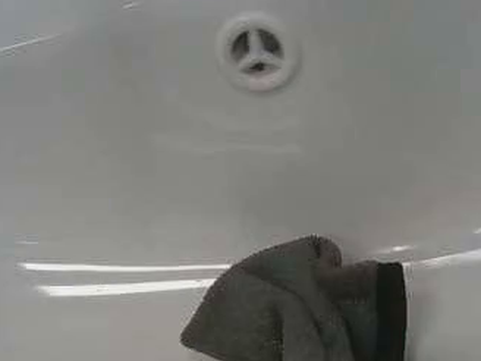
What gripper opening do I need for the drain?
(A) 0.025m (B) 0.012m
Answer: (A) 0.025m
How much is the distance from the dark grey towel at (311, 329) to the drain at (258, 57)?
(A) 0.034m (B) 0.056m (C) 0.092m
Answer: (C) 0.092m
